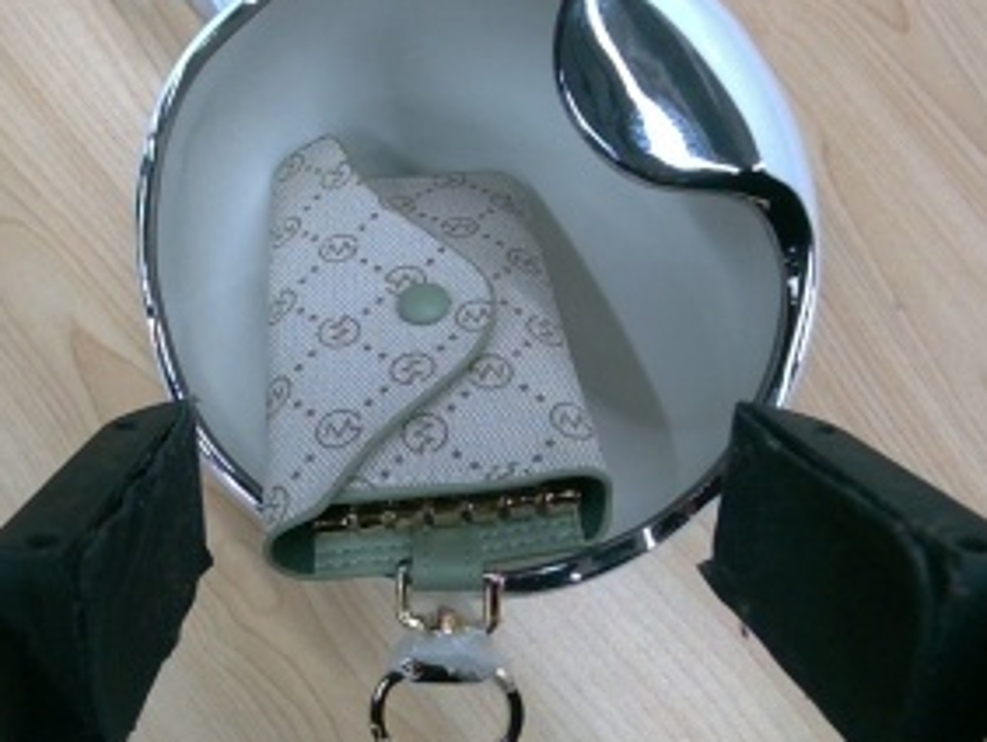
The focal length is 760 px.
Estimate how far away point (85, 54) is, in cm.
23.5
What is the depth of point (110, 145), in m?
0.23
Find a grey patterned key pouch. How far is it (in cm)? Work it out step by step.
Location: (435, 488)
Edge pixels: (271, 455), (600, 464)
Size in pixels = √((600 - 271)² + (464 - 455)²) = 329 px
Actual size ≈ 5.8 cm
Distance from the camera = focal length · actual size / size in pixels = 760 · 5.8 / 329 = 13.4 cm
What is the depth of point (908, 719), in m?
0.07
